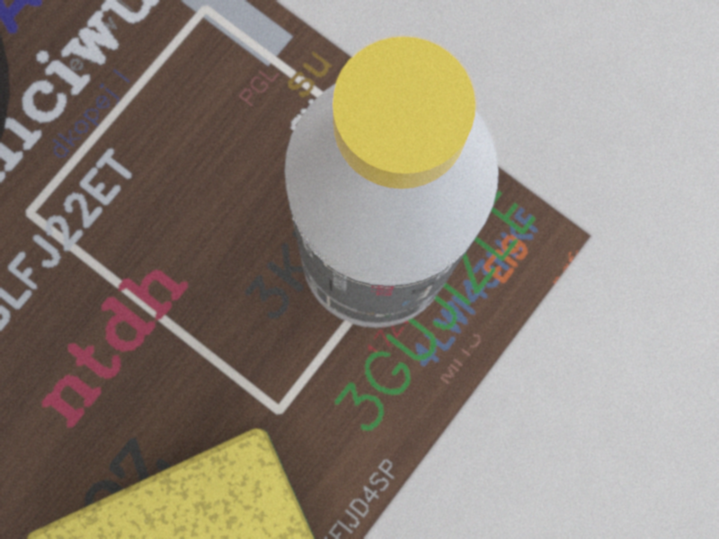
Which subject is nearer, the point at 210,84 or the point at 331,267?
the point at 331,267

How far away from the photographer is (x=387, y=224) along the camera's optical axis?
23.7 cm

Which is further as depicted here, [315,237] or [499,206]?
[499,206]

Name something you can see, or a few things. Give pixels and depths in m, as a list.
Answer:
- bottle [389, 181]: 0.214 m

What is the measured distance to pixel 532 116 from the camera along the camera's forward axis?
1.298 meters

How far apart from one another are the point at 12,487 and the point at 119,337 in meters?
0.065

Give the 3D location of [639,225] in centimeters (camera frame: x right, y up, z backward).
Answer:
(35.7, 5.6, -127.6)

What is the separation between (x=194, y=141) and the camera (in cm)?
38.4

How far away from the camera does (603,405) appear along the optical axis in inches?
48.68

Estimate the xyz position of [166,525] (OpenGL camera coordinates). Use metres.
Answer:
(-0.064, -0.085, -0.332)

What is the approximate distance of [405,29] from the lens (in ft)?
4.313

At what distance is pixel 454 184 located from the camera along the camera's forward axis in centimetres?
23.4

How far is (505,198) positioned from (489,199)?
12.9cm

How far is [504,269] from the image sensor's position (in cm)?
37.8

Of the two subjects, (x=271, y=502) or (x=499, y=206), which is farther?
(x=499, y=206)

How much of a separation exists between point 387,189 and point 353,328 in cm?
15.2

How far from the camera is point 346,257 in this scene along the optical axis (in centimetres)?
25.3

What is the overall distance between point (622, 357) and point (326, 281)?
1.006m
